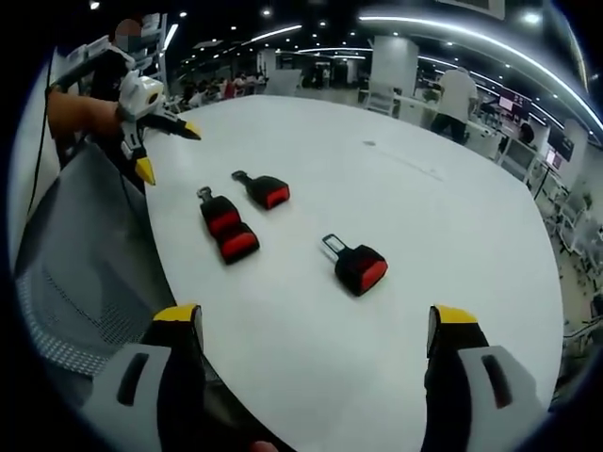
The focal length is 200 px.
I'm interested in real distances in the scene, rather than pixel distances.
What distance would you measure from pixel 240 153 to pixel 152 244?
348 mm

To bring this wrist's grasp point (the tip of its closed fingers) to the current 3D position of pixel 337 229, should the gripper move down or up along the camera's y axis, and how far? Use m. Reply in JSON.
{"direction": "up", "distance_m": 0.057}

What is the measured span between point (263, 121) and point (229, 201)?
2.113ft

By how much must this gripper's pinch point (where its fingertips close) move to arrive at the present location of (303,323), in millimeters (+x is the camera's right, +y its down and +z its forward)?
(-8, 45, 75)

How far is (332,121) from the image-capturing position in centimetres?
78.1

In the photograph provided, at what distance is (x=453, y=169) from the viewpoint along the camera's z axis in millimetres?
591

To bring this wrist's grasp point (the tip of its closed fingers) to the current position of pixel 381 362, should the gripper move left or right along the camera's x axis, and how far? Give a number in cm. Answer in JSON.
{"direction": "right", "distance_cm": 7.4}

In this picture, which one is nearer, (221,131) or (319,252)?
(319,252)

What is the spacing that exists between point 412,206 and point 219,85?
169.21 inches

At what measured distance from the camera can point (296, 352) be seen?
17.5 centimetres

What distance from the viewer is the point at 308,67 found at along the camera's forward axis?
370.3 cm

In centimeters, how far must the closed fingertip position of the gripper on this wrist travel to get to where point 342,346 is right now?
9.2

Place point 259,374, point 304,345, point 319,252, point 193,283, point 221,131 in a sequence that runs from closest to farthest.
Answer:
point 259,374
point 304,345
point 193,283
point 319,252
point 221,131

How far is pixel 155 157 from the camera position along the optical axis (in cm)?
53.0

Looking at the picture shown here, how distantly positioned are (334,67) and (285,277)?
5187 mm

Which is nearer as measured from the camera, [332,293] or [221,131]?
[332,293]

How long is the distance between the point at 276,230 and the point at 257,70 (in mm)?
5055

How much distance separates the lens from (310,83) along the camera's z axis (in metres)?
4.00

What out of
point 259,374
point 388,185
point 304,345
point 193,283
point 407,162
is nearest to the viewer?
point 259,374

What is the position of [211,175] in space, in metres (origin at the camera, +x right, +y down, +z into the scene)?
(-0.225, -0.120, 0.423)

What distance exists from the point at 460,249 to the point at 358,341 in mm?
269

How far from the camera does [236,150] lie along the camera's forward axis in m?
0.53

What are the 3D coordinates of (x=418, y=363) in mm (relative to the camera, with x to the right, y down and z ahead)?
(125, 154, 158)

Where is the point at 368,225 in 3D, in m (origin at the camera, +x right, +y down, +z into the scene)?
(0.105, -0.002, 0.329)

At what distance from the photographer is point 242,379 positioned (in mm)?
147

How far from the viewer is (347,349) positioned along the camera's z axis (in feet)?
0.58
